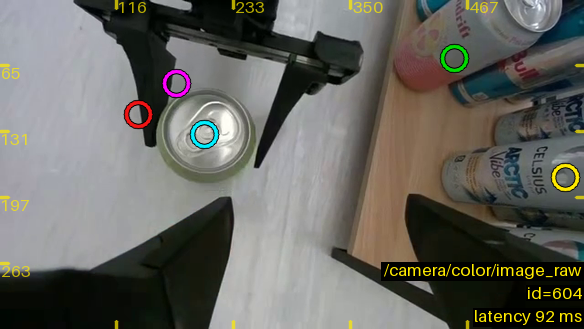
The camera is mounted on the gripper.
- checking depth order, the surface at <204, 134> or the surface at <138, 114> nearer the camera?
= surface at <204, 134>
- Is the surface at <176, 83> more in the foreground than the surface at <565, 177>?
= no
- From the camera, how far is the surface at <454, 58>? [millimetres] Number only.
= 249
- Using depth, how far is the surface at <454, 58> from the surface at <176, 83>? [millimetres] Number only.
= 266
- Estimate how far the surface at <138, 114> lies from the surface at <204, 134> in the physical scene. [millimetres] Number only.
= 142
